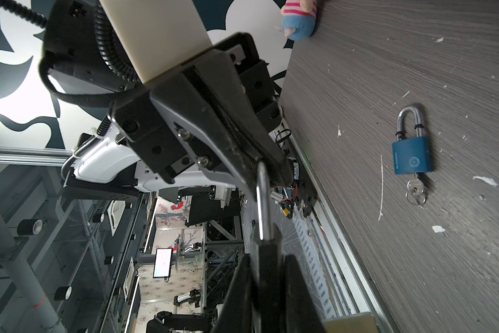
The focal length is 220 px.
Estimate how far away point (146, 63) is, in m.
0.12
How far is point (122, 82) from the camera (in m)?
0.17
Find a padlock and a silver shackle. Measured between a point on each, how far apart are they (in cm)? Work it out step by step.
Padlock: at (411, 150), depth ≈ 22.9 cm
Silver shackle: at (411, 109), depth ≈ 23.8 cm
Offset in the image plane ≈ 4.3 cm
Depth offset = 23.8 - 22.9 = 0.9 cm
Distance = √(offset in the image plane² + depth offset²) = √(4.3² + 0.9²) = 4.4 cm
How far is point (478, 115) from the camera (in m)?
0.19
